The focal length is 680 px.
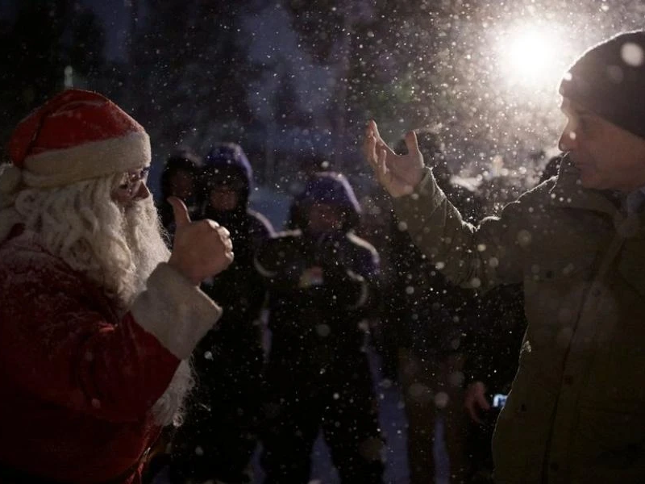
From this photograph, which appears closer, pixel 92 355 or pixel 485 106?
pixel 92 355

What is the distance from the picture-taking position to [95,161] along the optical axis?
206 centimetres

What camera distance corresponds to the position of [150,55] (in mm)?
17078

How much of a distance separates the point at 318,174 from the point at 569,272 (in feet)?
8.16

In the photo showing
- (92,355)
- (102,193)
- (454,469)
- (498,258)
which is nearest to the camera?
(92,355)

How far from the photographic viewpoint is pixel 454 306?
391cm

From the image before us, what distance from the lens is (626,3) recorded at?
12.4 m

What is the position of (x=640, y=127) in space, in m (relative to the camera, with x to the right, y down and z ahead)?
(1.04, -0.38, 2.16)

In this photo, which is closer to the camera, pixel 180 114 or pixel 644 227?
pixel 644 227

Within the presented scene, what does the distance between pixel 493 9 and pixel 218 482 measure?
1345 centimetres

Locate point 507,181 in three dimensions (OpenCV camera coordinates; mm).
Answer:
(2486, -818, 8980)

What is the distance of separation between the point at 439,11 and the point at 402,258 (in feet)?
45.3

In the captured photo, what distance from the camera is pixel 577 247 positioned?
7.35 ft

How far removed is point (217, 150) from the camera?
4.89 metres

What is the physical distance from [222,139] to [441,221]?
16011 mm

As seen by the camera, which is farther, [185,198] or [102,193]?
[185,198]

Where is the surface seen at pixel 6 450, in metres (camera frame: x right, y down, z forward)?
(-0.85, 0.56, 1.86)

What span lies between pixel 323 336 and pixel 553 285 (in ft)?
6.55

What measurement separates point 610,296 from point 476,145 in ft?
46.1

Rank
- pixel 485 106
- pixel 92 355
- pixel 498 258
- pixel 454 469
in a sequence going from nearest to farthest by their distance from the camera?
pixel 92 355, pixel 498 258, pixel 454 469, pixel 485 106

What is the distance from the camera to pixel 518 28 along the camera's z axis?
13.7 metres

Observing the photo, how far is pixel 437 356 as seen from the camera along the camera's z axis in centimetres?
398

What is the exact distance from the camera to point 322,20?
1758cm
